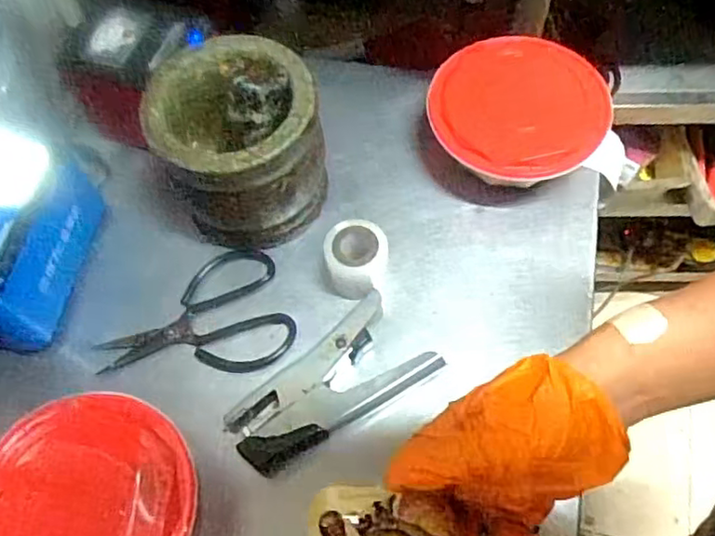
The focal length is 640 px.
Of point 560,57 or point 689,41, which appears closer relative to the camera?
point 560,57

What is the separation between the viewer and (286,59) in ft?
1.772

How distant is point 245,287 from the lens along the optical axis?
59.8 centimetres

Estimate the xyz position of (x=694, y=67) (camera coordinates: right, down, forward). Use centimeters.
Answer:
(48.8, -29.1, 92.9)

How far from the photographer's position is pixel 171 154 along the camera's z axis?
0.500m

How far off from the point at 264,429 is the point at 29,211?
26.9cm

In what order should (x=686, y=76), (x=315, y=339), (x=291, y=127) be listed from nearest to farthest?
(x=291, y=127) → (x=315, y=339) → (x=686, y=76)

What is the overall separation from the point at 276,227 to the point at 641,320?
34.6 cm

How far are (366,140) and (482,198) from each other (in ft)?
0.440

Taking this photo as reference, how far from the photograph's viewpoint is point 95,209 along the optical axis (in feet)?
2.021

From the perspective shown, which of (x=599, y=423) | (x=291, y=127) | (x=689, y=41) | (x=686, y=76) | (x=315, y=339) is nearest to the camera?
(x=599, y=423)

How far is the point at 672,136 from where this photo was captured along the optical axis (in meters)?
1.040

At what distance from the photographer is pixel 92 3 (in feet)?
1.979

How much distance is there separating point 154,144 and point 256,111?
8.6cm

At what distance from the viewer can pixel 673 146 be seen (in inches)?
41.14

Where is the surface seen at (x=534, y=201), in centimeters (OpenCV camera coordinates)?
(17.1, -6.4, 62.0)

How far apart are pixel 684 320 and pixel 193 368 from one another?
396 mm

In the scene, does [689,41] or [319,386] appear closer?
[319,386]

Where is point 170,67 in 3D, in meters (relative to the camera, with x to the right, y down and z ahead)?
(-0.158, -0.170, 0.542)

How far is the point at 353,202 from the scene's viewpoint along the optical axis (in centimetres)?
62.2

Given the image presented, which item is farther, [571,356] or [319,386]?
[319,386]

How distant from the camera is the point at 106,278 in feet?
2.157

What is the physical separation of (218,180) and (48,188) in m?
0.168
